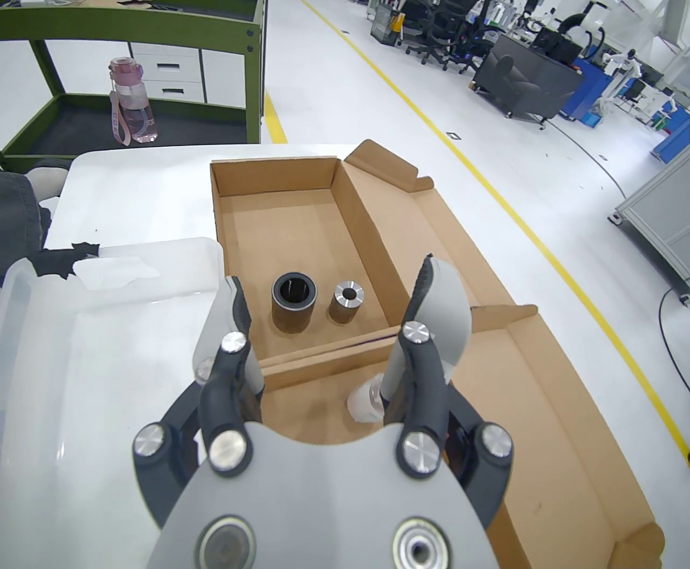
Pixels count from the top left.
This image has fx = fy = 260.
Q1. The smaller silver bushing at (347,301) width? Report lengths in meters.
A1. 0.037

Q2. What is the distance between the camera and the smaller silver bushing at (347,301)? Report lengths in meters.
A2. 0.320

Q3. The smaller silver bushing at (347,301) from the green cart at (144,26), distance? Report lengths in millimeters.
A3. 620

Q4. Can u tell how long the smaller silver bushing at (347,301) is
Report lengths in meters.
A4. 0.062

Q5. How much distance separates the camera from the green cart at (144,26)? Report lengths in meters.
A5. 0.427

